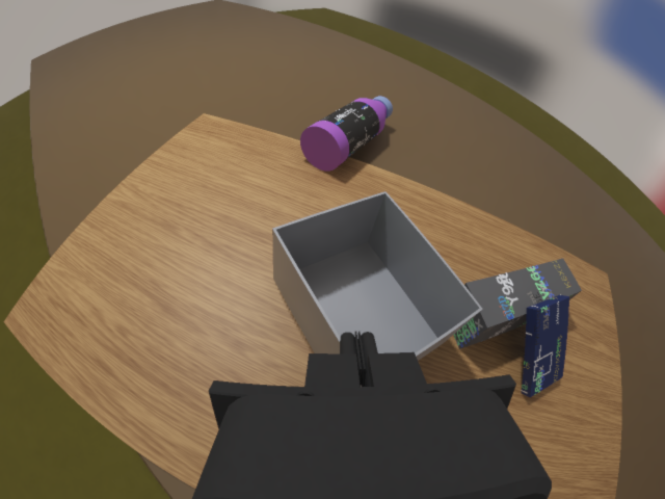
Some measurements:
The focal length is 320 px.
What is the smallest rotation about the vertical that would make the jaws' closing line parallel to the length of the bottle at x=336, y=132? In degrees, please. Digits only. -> 56
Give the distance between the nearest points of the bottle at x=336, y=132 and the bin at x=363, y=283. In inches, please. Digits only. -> 3
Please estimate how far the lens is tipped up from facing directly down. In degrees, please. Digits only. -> 37
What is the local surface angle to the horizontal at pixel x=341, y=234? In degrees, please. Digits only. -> 90
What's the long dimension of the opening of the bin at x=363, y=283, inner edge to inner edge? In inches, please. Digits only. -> 4
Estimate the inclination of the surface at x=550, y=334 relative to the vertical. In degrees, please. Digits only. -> 52
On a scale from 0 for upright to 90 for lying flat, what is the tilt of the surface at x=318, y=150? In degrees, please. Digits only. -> 0
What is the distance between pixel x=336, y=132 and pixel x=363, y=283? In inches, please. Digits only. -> 6
